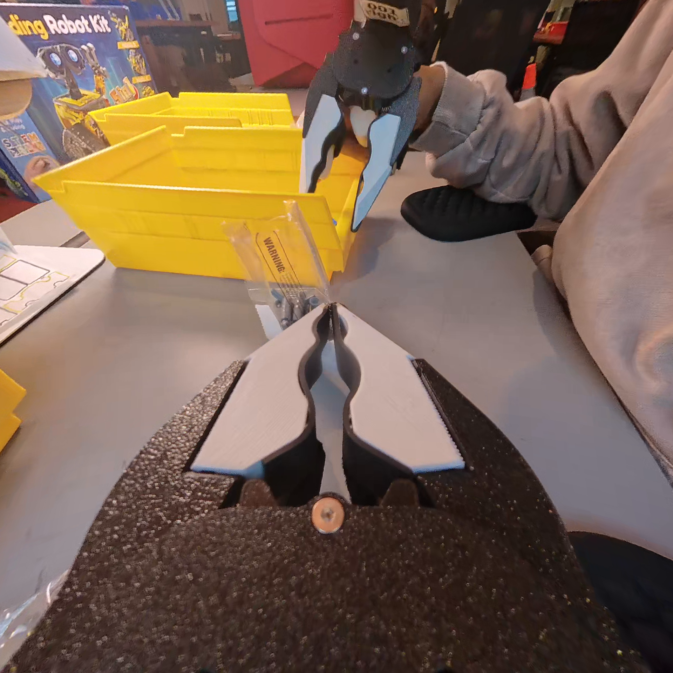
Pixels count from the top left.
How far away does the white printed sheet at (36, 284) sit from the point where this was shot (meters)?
0.30 meters
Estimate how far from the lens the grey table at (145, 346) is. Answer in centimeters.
26 centimeters
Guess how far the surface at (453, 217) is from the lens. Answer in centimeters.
37 centimeters
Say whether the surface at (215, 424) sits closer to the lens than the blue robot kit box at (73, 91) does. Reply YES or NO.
YES
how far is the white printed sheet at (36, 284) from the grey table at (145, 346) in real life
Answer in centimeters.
17 centimeters
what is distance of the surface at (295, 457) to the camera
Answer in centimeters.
7 centimeters
